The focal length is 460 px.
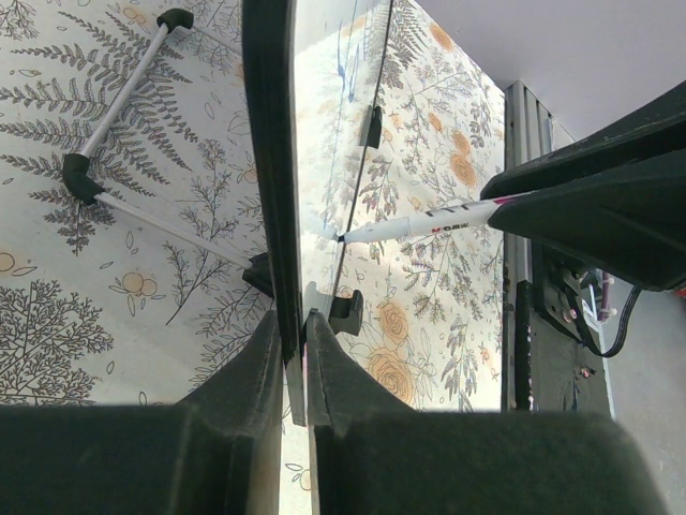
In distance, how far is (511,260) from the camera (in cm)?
46.9

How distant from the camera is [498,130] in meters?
0.590

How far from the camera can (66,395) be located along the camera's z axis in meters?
0.174

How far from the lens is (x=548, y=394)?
39.9 centimetres

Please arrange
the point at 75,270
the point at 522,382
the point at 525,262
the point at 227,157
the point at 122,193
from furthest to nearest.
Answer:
the point at 525,262
the point at 522,382
the point at 227,157
the point at 122,193
the point at 75,270

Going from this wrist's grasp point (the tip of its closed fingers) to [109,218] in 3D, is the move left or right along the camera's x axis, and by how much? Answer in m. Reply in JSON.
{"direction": "left", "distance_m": 0.099}

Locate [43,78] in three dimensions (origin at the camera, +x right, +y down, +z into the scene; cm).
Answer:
(-15.3, -9.1, 22.2)

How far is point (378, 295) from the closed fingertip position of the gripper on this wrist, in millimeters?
175

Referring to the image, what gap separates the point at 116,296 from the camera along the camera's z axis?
0.664 ft

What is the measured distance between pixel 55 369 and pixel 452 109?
0.476 m

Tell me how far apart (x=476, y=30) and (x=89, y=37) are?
55.0 cm

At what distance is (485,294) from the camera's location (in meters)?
0.408

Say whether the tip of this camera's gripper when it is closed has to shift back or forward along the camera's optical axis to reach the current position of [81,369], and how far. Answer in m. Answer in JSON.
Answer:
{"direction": "forward", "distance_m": 0.033}

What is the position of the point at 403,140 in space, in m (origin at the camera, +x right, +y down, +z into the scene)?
(0.054, -0.107, 0.429)

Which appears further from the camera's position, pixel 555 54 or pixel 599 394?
pixel 555 54

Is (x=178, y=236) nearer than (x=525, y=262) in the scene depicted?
Yes

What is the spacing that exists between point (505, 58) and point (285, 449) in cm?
64.2

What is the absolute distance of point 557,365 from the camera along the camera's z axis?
43.0 centimetres

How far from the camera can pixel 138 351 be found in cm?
19.9

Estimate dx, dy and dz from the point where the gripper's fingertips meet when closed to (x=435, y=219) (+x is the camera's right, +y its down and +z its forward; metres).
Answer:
(0.055, -0.037, 0.055)

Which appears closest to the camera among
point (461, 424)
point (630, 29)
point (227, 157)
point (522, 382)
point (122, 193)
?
point (461, 424)

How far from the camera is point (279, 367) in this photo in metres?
0.100

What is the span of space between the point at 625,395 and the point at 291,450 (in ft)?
1.390

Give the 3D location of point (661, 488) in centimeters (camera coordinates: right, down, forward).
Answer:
(30.8, 22.4, 46.8)

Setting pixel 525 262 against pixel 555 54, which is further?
pixel 555 54

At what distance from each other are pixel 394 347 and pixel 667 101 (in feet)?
0.629

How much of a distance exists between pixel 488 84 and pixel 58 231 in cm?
58.3
